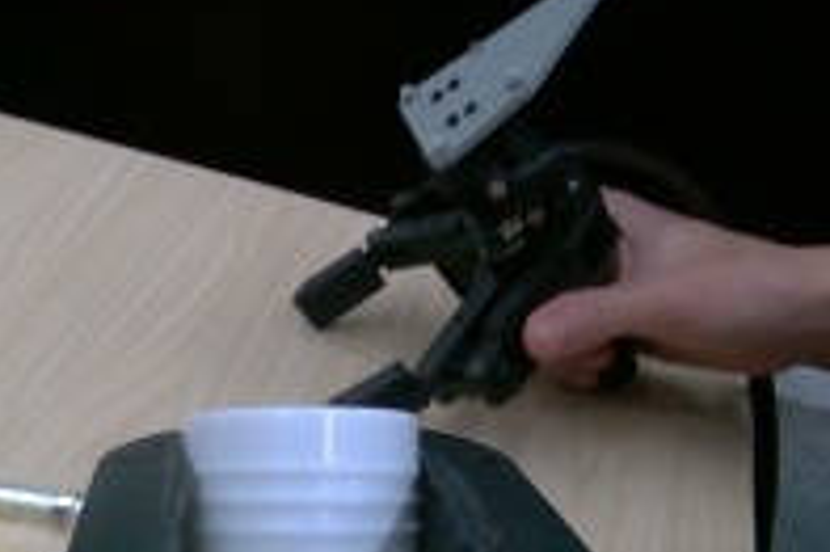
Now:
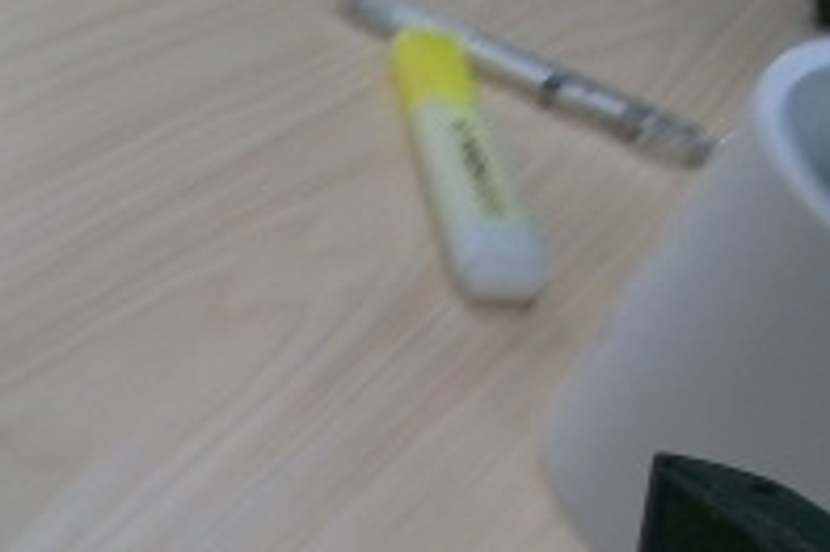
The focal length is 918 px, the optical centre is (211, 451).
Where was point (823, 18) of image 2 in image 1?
[316, 324]
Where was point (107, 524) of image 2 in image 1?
out of view
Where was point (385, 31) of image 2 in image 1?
out of view
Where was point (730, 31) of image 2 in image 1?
[240, 361]
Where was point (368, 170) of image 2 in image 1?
out of view
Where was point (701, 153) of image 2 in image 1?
hidden
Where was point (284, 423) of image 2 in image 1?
out of view
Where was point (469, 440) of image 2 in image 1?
out of view
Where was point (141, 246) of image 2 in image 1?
out of view
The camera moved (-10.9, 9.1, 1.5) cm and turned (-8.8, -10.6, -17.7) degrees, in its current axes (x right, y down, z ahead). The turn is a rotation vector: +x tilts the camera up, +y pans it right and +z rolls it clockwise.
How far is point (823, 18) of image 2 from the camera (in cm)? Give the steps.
Same point in image 1: (316, 324)
Lens distortion: small
Without the rotation = (316, 324) rotated by (8.8, 10.6, 17.7) degrees = (557, 238)
Shift in x = 557 - 823 = -266 px
Pixels from centre = 557 - 211 = 346 px
Depth = (focal length · move right - pixels from centre · move ahead) / shift = (918 · (-10.9) - 346 · 1.5) / (-266) = (-10006.2 - 519) / (-266) = -10525.2 / (-266) = 39.6 cm
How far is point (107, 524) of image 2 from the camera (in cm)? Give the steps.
Same point in image 1: out of view, so can't triangulate
Estimated depth ≈ 20.7 cm
